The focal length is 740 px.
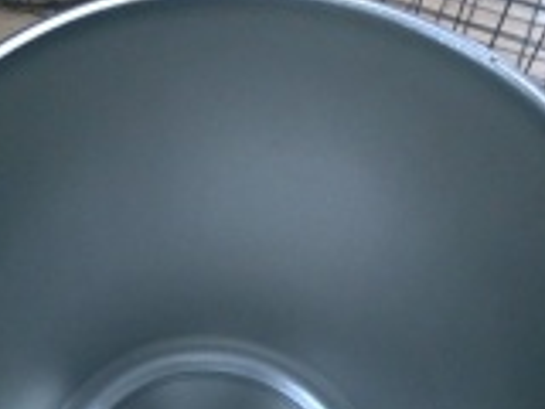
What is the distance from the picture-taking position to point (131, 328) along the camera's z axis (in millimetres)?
124

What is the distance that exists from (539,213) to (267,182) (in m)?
0.039

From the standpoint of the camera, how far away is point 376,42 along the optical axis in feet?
0.331

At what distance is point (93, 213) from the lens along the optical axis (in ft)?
0.350

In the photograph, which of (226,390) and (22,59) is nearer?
(22,59)

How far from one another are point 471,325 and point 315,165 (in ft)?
0.103

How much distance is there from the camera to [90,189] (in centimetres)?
10.4

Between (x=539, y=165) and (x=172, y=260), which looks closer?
(x=539, y=165)

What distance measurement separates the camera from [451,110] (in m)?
0.100

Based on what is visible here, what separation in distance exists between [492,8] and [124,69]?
0.280 m

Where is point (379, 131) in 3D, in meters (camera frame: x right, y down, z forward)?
(0.014, -0.010, 0.106)

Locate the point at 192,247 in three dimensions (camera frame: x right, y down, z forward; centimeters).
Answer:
(-1.3, 0.7, 12.1)

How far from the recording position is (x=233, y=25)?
10.1cm

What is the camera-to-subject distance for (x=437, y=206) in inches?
4.13

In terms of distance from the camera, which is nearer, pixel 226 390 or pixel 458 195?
pixel 458 195

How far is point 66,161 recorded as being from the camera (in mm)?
99

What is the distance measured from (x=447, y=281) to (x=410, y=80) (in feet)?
0.091

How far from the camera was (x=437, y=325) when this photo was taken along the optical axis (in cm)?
10.7

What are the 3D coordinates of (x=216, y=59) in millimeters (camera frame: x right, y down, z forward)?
(-8, -20, 103)
